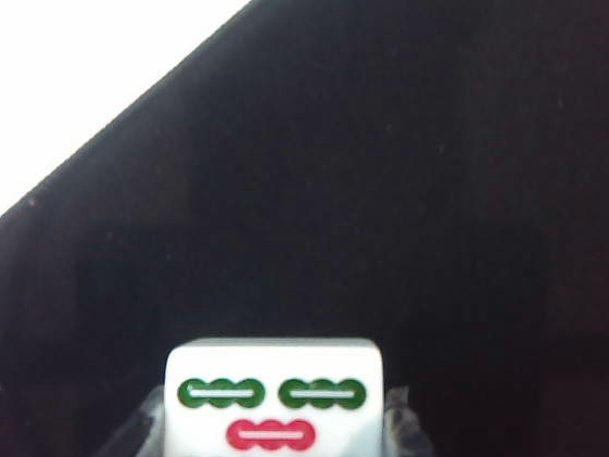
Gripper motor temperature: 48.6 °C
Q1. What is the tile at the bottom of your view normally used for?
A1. It is used for playing mahjong.

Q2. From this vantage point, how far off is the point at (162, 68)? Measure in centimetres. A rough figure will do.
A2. I'd say 12 centimeters.

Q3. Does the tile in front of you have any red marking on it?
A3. Yes, it does.

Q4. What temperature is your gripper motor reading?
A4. 48.6 °C

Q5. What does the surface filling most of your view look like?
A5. Plain and very dark, almost black.

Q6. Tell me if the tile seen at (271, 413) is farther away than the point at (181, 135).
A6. No

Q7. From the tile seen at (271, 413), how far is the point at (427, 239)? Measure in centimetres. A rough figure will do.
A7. The distance is about 6 centimeters.

